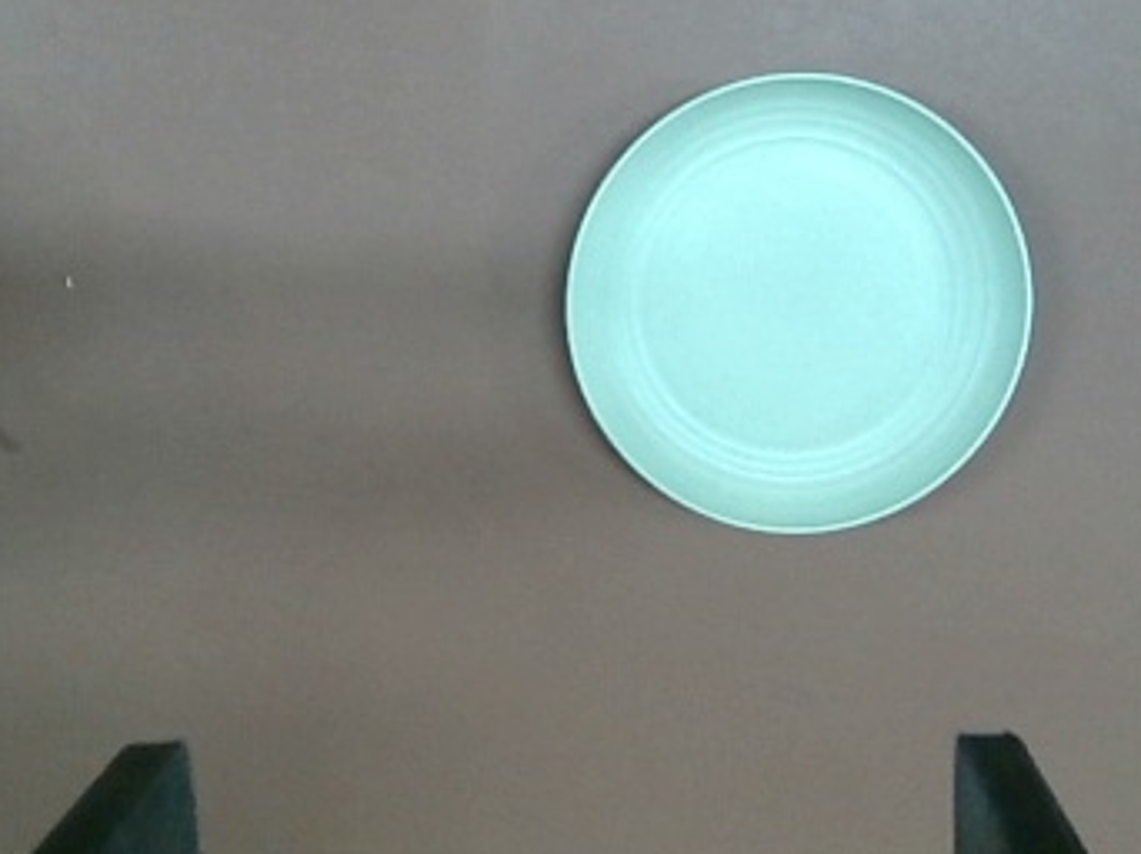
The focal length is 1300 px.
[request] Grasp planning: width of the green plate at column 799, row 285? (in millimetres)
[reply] 221
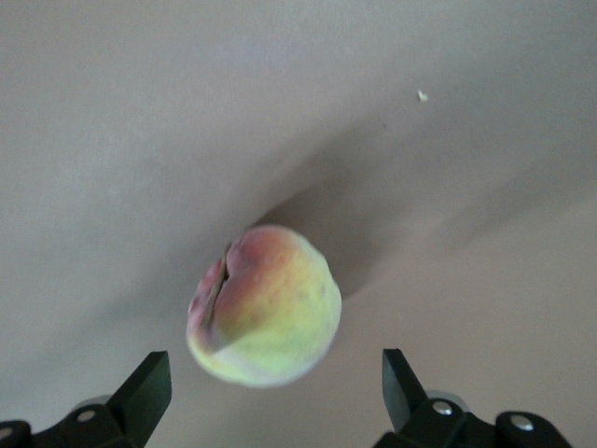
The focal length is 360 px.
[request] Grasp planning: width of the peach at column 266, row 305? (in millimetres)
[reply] 79
